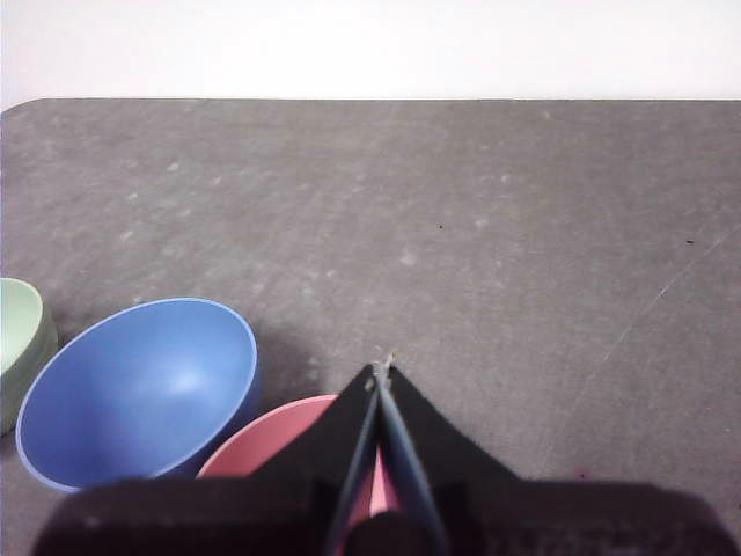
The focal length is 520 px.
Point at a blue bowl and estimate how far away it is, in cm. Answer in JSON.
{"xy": [153, 387], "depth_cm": 39.5}
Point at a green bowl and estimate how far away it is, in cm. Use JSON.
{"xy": [29, 344], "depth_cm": 36.5}
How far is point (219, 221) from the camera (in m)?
0.575
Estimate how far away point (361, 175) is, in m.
0.614
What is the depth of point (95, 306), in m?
0.494
